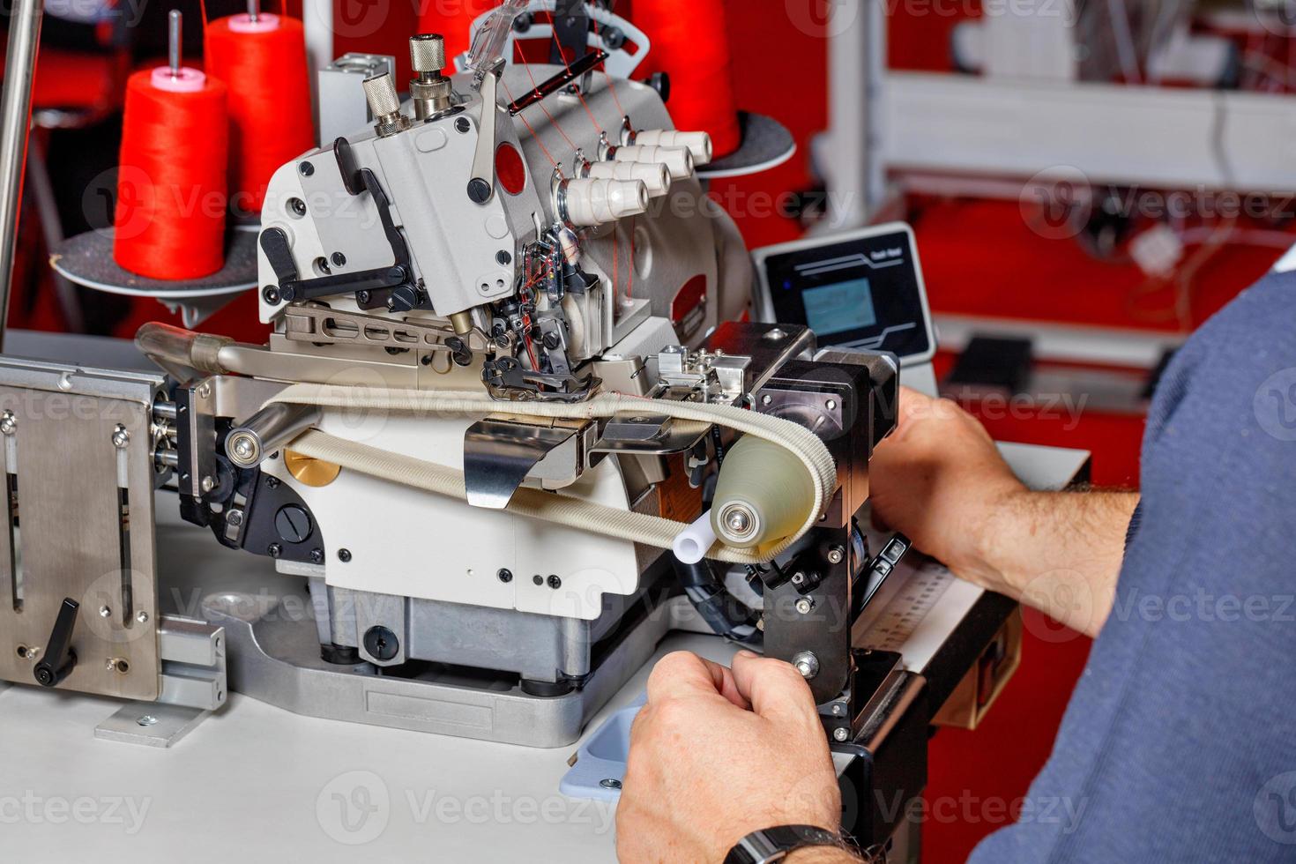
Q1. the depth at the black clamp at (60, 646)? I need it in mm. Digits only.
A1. 1271

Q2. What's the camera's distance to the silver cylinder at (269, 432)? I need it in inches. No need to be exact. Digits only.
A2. 47

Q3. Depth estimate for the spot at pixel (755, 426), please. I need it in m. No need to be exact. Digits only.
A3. 1.13

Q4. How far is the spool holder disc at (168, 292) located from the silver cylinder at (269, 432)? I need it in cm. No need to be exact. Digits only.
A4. 20

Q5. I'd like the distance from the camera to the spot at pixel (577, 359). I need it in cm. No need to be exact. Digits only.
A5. 121

